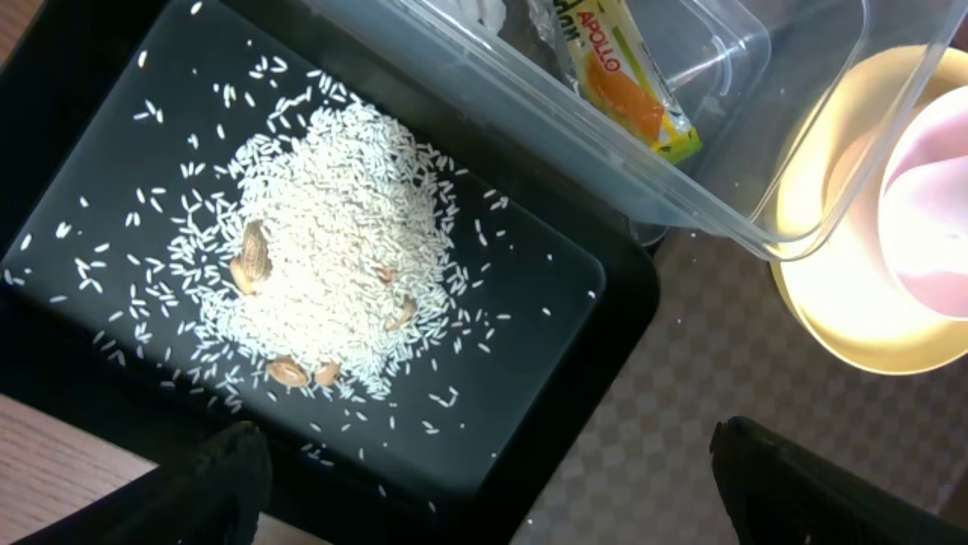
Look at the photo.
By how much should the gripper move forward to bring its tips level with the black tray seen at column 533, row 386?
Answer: About 5.6 in.
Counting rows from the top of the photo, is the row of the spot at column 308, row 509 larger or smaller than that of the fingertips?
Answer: The row number is larger for the spot at column 308, row 509.
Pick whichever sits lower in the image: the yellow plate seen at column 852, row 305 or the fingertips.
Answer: In the image, the fingertips appear lower than the yellow plate seen at column 852, row 305.
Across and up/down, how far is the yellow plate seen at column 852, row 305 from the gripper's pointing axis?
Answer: You'd move 8.7 in to the right and 2.9 in down.
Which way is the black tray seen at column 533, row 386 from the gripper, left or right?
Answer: The answer is right.
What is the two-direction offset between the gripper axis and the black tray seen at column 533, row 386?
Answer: To center the black tray seen at column 533, row 386 on the tool axis, the gripper moves 1.0 in to the right and 4.0 in down.
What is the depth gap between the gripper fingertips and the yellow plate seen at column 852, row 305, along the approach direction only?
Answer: About 7.3 in, forward only.
